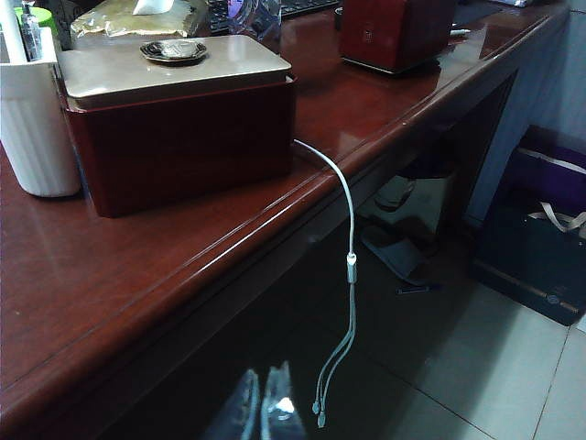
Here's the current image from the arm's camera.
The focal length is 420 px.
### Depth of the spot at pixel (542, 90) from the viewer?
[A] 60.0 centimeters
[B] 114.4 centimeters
[B] 114.4 centimeters

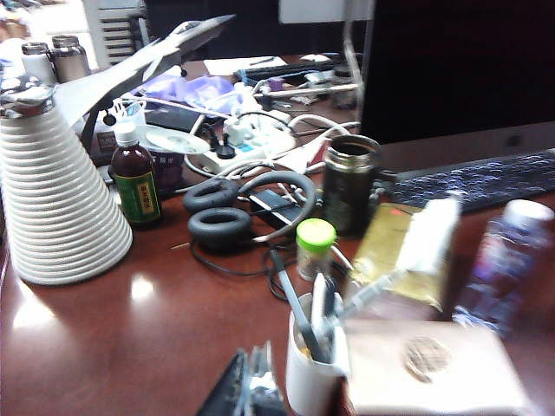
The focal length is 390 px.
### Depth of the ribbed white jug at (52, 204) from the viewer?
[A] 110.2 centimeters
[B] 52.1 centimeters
[B] 52.1 centimeters

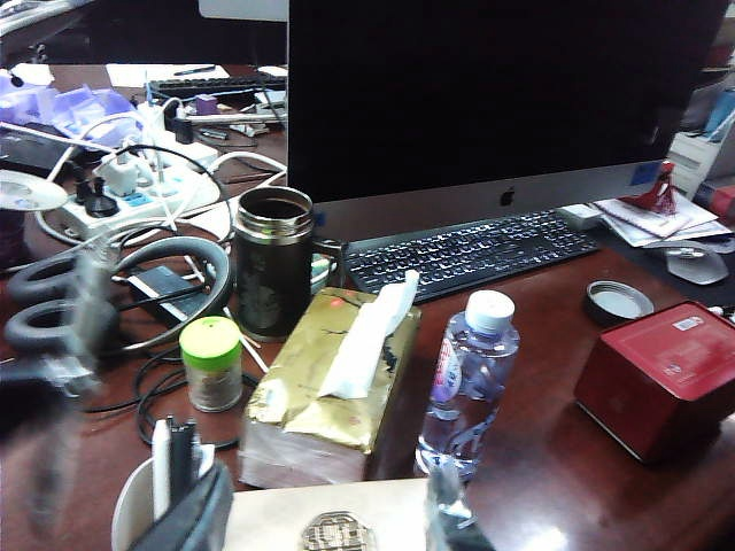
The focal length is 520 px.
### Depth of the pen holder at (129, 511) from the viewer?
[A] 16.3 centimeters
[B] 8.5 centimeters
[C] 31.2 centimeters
[C] 31.2 centimeters

